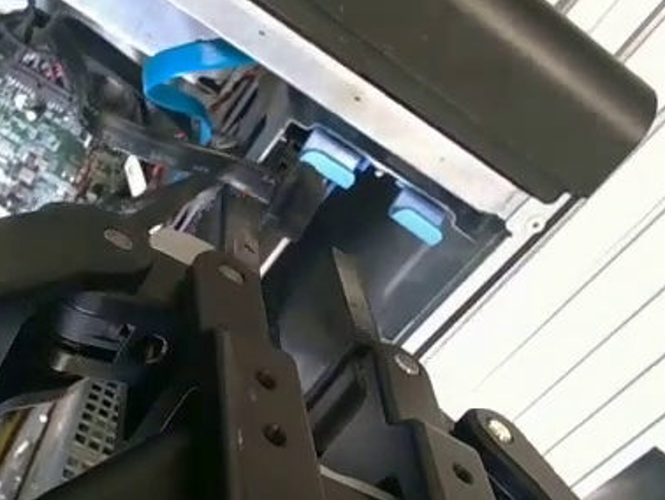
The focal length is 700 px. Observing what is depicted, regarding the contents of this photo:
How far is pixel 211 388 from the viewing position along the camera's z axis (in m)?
0.088

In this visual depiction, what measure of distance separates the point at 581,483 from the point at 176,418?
1.522 ft

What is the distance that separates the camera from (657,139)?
367mm

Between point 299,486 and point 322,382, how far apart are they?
5.1 centimetres

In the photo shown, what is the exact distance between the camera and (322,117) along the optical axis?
19.5 centimetres

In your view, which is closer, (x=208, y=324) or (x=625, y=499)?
(x=208, y=324)

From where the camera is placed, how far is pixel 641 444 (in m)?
0.478

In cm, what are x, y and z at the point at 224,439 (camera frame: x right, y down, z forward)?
(-1.2, 2.2, 7.9)

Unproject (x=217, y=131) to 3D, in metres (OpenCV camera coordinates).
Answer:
(-0.039, -0.040, 0.236)

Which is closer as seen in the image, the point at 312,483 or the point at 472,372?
the point at 312,483

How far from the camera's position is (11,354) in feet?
0.310

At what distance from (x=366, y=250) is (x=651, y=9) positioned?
0.583ft

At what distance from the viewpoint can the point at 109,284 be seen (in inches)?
4.05

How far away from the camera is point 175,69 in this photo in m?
0.178

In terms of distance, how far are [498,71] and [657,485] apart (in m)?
0.644

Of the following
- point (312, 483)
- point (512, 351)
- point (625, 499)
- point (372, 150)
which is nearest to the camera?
point (312, 483)

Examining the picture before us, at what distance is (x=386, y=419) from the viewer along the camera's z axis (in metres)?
0.110

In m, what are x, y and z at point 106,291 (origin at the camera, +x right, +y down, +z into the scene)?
(-0.034, 0.006, 0.102)

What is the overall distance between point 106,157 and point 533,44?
8.86 inches

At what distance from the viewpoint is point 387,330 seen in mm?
236

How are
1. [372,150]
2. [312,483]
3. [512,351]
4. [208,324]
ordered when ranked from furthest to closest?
[512,351] → [372,150] → [208,324] → [312,483]

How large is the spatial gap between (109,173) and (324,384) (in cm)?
24.7
